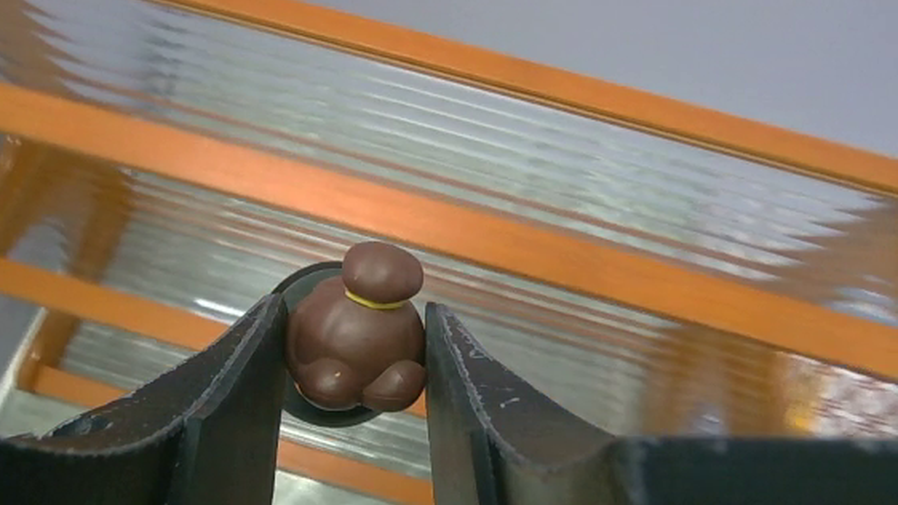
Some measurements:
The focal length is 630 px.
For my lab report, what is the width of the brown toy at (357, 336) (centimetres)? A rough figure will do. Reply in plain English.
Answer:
Roughly 3 cm.
